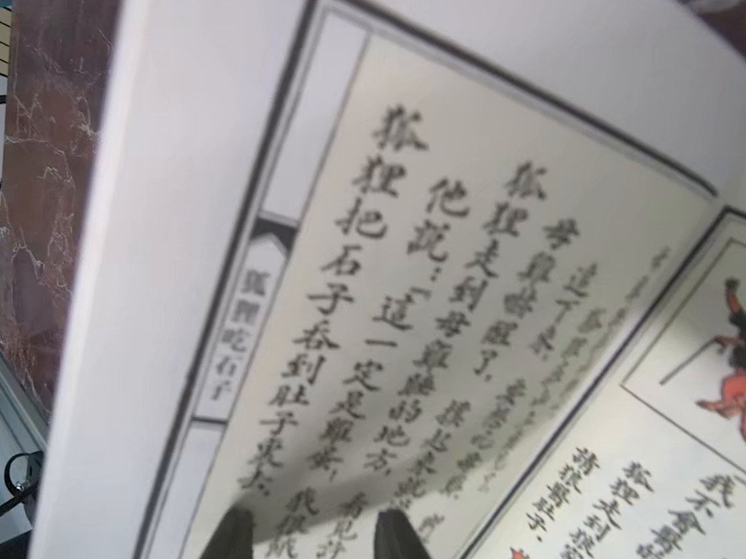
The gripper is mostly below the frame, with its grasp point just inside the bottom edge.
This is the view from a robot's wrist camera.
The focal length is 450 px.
- For the book, what's the left/right correction for the gripper? I need it in inches.
- 1.1 in right
- Relative to the claw's center line in the wrist camera, how far up or down is the book? I need it in inches.
- 1.9 in up
- With 1 in more along my pointing direction, would I still be short of the book? (Y/N)
- N
